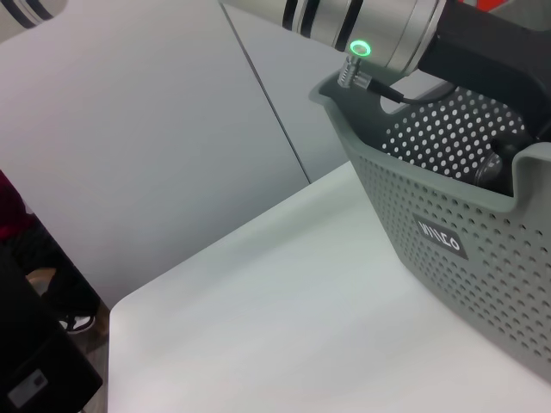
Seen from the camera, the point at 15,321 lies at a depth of 685 millimeters.
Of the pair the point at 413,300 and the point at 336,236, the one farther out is the point at 336,236.
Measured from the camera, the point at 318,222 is 667 millimeters away.
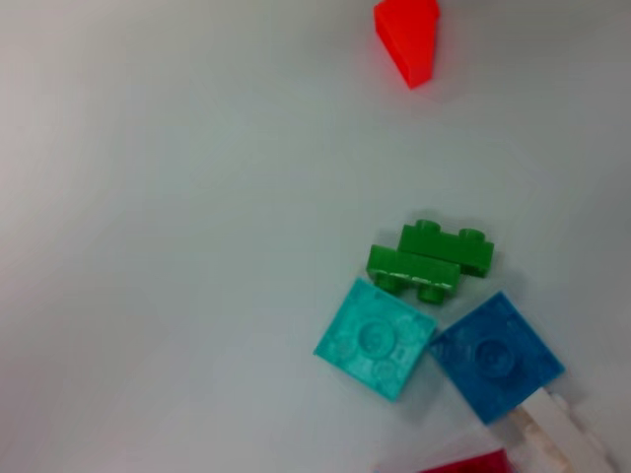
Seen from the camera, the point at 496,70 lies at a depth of 232 millimeters.
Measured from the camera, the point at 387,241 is 221 millimeters away.
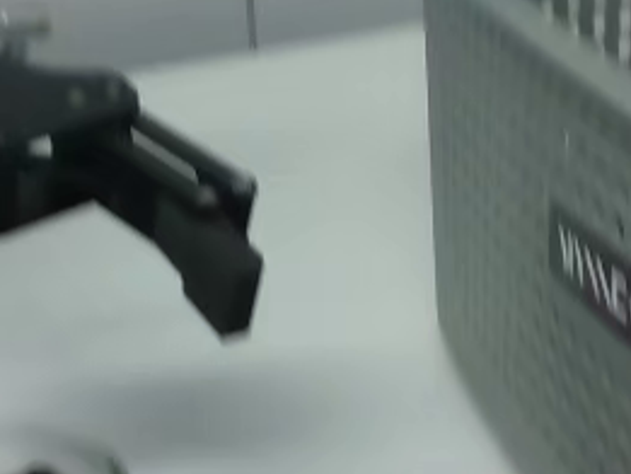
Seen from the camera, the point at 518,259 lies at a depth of 403 millimeters.
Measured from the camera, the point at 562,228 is 368 millimeters away.
